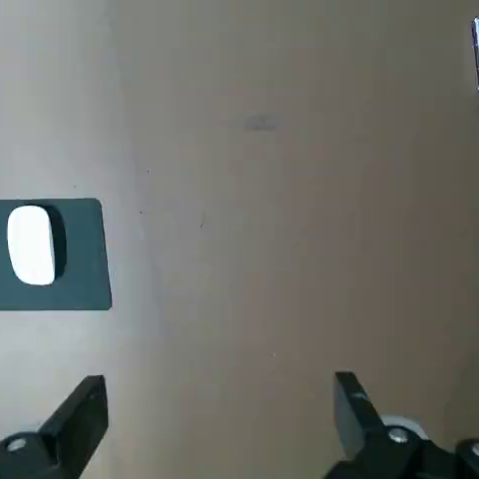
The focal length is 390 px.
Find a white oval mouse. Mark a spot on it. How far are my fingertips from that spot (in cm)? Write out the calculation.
Where the fingertips would meet: pixel (223, 376), depth: about 15.6 cm
White oval mouse: pixel (29, 232), depth: about 52.3 cm
Ahead = object depth - fingertip depth = 52.3 - 15.6 = 36.7 cm
Right of the fingertips: about -28.5 cm
Down from the fingertips: about -6.7 cm
Distance = sqrt(ahead^2 + right^2 + down^2) = sqrt(36.7^2 + (-28.5)^2 + (-6.7)^2) = 46.9 cm
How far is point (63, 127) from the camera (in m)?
0.510
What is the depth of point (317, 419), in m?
0.589
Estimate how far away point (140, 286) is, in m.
0.554
